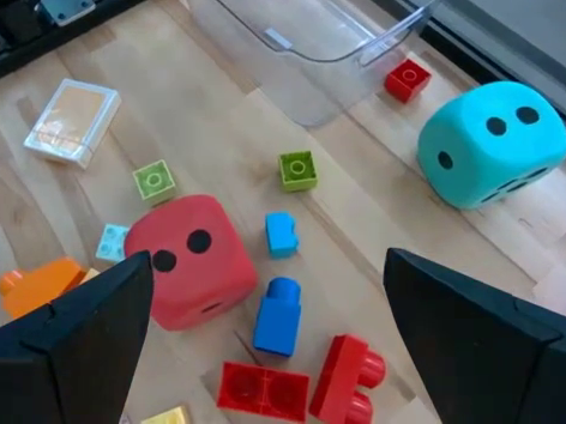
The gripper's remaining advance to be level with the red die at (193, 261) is 15 centimeters.
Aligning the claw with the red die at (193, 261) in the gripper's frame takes 4 centimeters to the left and 8 centimeters down.
